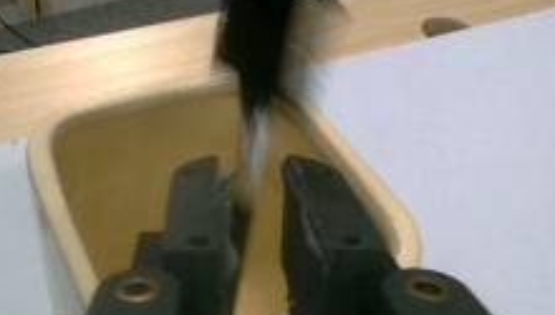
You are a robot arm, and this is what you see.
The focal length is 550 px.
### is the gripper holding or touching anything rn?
A blurry, dark object with a silvery part is between the fingers, but it's not clear if they're gripping it.

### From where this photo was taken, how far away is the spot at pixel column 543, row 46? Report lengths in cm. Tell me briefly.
About 43.7 centimetres from the camera.

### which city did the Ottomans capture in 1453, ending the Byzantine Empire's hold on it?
The Ottomans captured Constantinople in 1453.

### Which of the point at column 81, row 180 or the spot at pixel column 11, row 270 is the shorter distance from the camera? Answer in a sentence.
It looks like the point at column 81, row 180 is nearer.

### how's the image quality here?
Low-res, with motion blur near the center

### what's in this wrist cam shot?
Dark gripper fingers point into a pale yellow plastic bin on a white surface, with a blurry black and silvery object above and between them and a wood-toned surface behind.

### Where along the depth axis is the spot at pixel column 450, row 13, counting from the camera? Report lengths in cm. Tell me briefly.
48.8 centimetres from the camera.

